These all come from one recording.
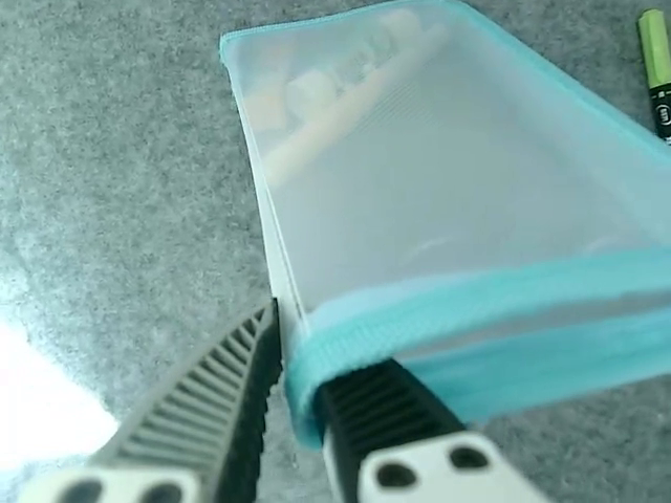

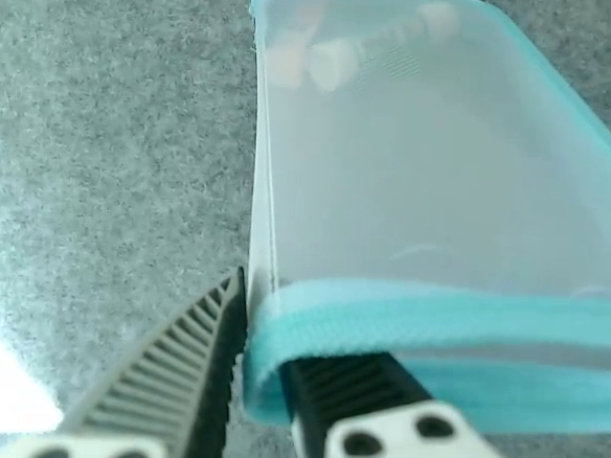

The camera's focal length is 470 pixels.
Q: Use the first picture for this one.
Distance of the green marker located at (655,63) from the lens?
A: Looks like 232 mm.
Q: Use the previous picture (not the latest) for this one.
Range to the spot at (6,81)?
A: It's 247 mm away.
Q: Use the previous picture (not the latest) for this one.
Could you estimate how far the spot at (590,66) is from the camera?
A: 240 mm from the camera.
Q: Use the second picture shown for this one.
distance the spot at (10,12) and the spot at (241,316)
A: ~213 mm
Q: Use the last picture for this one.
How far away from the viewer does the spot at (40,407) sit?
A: 227 mm or so.
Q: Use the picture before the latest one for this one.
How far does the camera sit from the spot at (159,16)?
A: Around 245 mm.
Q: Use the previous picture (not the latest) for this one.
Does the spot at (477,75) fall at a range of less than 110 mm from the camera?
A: no
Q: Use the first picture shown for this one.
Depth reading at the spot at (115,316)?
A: It's 248 mm away.
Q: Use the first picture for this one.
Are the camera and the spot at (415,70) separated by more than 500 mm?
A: no
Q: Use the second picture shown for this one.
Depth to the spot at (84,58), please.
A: It's roughly 230 mm from the lens.
